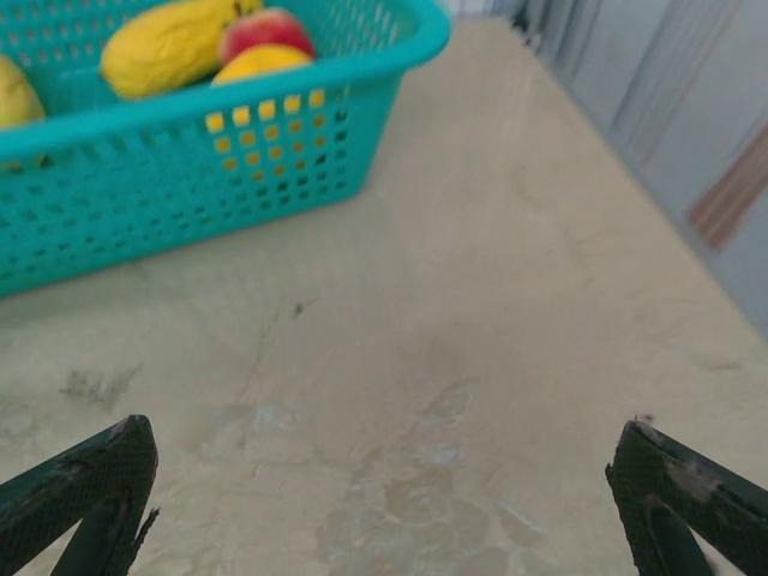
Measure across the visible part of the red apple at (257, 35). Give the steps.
True size ≈ 5.4 cm
Edge pixels: (221, 38), (304, 32)
Size in the image = √((304 - 221)² + (38 - 32)²) = 83 px
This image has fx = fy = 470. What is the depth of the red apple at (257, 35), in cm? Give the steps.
Distance from the camera = focal length × true size / size in the image = 470 × 5.4 / 83 = 30.6 cm
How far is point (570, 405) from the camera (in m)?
0.21
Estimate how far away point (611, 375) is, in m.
0.22
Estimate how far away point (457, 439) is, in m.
0.20
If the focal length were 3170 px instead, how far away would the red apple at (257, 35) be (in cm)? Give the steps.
Distance from the camera = focal length × true size / size in the image = 3170 × 5.4 / 83 = 206.2 cm
